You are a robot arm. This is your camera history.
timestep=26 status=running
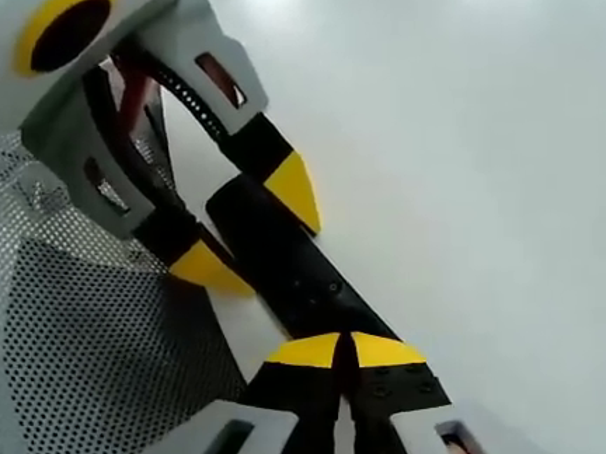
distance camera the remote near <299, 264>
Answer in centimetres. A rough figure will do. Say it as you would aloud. Sixteen centimetres
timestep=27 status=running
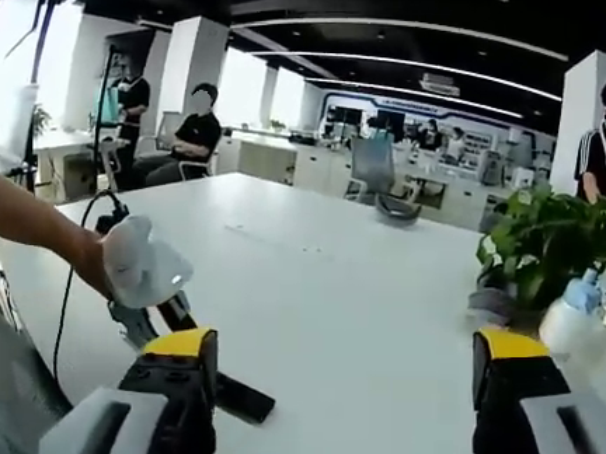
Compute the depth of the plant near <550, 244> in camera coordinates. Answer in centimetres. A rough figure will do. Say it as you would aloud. Thirty-nine centimetres
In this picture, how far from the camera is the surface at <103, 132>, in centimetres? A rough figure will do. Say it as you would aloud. Two hundred eighteen centimetres
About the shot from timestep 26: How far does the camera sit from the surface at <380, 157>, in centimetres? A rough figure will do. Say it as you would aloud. Eighteen centimetres
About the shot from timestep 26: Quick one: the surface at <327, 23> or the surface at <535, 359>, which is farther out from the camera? The surface at <327, 23>
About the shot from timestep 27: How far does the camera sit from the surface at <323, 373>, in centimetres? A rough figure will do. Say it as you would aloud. Thirty-seven centimetres
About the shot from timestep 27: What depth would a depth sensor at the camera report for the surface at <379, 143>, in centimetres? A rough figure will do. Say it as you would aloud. Two hundred sixty-seven centimetres
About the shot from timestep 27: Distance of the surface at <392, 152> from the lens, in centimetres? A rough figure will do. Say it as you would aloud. Two hundred sixty-four centimetres
